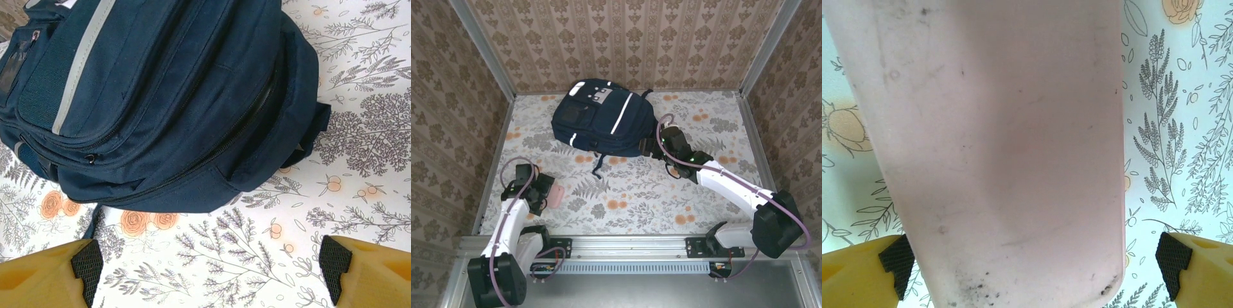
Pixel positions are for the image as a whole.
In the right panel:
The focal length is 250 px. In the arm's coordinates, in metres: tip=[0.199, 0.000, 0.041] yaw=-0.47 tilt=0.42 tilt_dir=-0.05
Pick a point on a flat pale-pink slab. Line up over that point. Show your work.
Flat pale-pink slab: pixel (1002, 148)
Where the gripper would land: (1034, 245)
Gap right in the picture ≈ -0.011 m
Gap up in the picture ≈ 0.040 m
Picture right, in the arm's axes = (cos(yaw), sin(yaw)) = (cos(-0.47), sin(-0.47)) = (0.892, -0.453)
Picture up, in the arm's axes = (-sin(yaw), cos(yaw)) = (0.453, 0.892)
Move = gap right × picture right + gap up × picture up = -0.011 × (0.892, -0.453) + 0.040 × (0.453, 0.892) = (0.008, 0.041) m
New position = tip + move = (0.199, 0.000) + (0.008, 0.041) = (0.207, 0.041) m
Distance to move = √(0.008² + 0.041²) = 0.042 m
Lined up before moving (within 0.02 m)? 0.042 ≥ 0.02, so no
